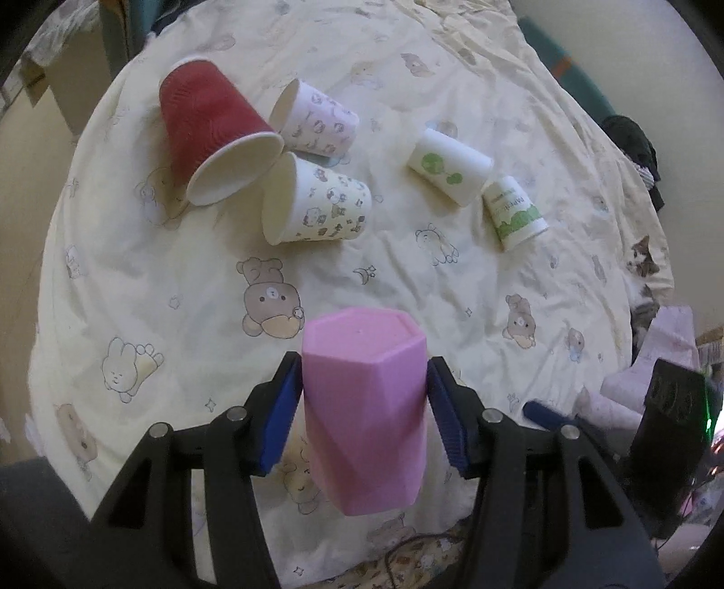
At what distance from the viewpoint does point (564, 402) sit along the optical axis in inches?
11.44

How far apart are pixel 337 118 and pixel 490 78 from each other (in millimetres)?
497

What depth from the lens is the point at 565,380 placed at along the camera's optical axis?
30.5 cm

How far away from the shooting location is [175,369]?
0.167 meters

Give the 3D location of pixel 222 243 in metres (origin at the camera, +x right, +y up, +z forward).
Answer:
(-0.116, 0.038, 0.206)

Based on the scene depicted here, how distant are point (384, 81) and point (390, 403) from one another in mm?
421

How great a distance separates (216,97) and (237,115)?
1.13 inches

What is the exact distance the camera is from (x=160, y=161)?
17.5 centimetres

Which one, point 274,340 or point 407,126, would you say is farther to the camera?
point 407,126

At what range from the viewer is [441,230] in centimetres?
29.6

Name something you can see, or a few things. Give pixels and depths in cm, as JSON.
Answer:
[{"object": "pink faceted cup", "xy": [367, 408], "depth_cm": 9.0}, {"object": "cream bear-print bedspread", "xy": [181, 281], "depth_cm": 18.7}, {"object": "red cup", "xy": [208, 132], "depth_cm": 14.6}]

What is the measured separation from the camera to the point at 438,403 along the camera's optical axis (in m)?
0.094

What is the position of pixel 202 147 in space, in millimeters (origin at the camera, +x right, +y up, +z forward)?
(-109, 97, 147)

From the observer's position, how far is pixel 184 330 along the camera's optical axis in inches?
7.02

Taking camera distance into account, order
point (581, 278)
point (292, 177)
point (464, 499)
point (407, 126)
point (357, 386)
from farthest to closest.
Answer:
point (581, 278) > point (407, 126) > point (464, 499) > point (292, 177) > point (357, 386)

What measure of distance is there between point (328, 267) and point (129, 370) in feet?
0.602

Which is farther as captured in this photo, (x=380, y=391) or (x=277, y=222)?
(x=277, y=222)

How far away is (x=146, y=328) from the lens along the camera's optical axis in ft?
0.529
